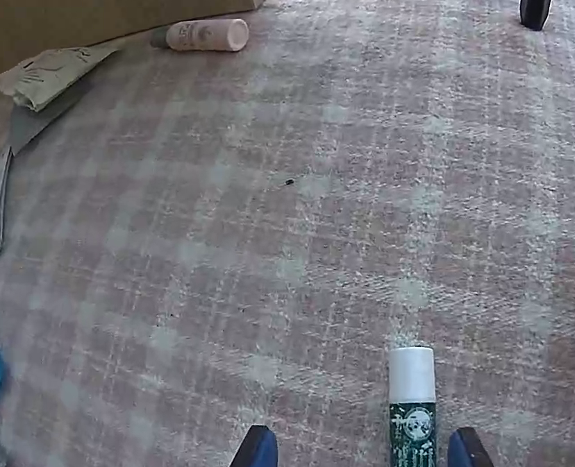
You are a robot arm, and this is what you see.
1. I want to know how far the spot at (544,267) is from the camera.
Approximately 14.8 centimeters
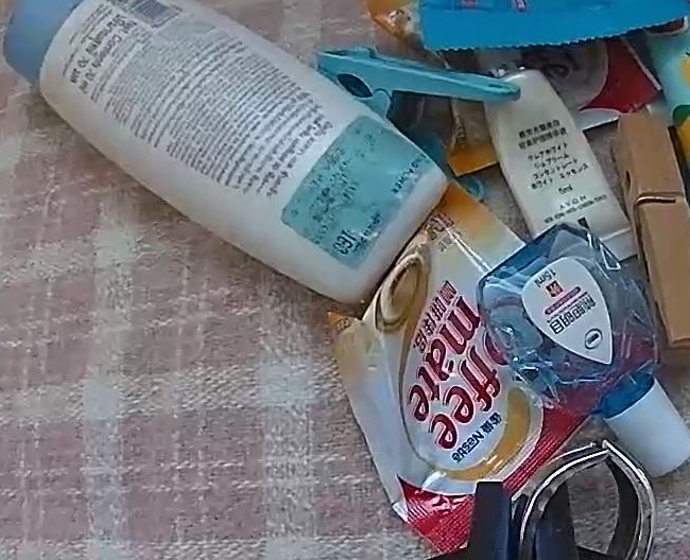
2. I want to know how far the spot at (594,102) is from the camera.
Approximately 15.4 centimeters
